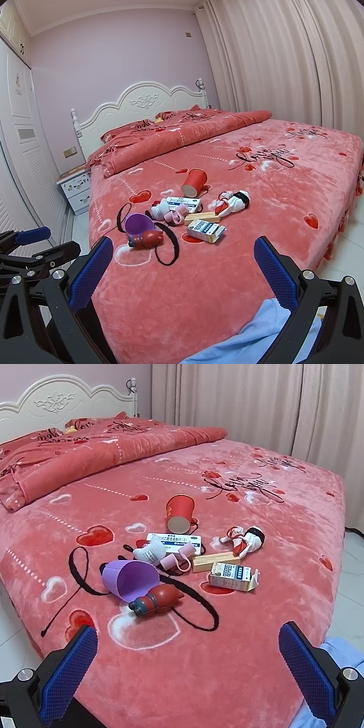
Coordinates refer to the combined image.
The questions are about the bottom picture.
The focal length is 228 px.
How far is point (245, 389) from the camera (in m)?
1.513
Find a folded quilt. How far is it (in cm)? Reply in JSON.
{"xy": [100, 461], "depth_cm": 86.6}
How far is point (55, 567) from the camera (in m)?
0.410
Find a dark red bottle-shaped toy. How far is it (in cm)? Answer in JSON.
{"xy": [156, 601], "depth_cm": 32.8}
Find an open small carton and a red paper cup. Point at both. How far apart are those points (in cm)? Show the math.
Open small carton: at (231, 576), depth ~ 37.4 cm
Red paper cup: at (179, 512), depth ~ 48.9 cm
Gap across the image ~ 16.1 cm
Depth gap = 48.9 - 37.4 = 11.5 cm
Total distance = sqrt(gap across the image**2 + depth gap**2) = sqrt(16.1**2 + 11.5**2) = 19.8 cm
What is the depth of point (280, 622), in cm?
33.2
